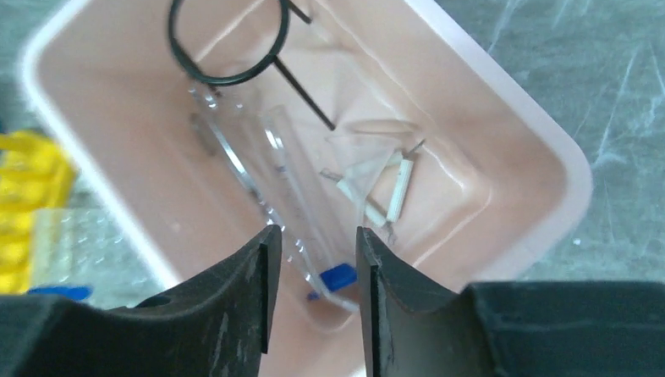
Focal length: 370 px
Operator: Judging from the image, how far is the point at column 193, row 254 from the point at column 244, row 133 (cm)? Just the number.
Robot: 15.4
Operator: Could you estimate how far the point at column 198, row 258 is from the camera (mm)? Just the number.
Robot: 230
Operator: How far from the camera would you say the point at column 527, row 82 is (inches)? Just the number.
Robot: 12.6
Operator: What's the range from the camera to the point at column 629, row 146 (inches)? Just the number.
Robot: 12.0
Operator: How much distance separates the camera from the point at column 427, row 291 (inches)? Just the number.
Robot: 3.1
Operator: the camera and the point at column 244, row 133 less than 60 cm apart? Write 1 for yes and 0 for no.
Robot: 1
